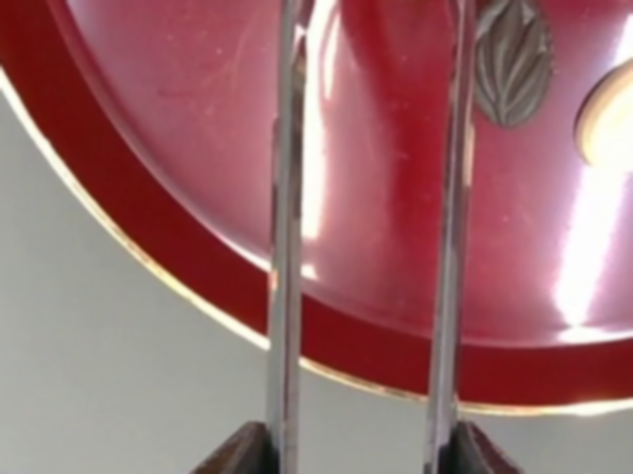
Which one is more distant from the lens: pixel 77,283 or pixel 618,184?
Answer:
As for pixel 77,283 and pixel 618,184, the farther away is pixel 77,283.
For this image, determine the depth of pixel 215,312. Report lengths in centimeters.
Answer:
The distance between the lens and pixel 215,312 is 22.3 cm.
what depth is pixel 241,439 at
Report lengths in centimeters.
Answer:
The distance from the camera to pixel 241,439 is 12.7 cm.
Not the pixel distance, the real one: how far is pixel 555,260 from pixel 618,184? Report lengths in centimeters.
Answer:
The direct distance between pixel 555,260 and pixel 618,184 works out to 2.8 cm.
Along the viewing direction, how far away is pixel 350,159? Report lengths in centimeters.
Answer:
Pixel 350,159 lies at roughly 22.8 cm from the camera.
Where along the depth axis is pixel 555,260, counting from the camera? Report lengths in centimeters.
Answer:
Pixel 555,260 lies at roughly 22.6 cm from the camera.
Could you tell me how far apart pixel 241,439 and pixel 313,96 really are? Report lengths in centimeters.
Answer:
The distance of pixel 241,439 from pixel 313,96 is about 12.3 cm.
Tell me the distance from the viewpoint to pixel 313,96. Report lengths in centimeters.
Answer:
The estimated depth of pixel 313,96 from the camera is 22.5 cm.
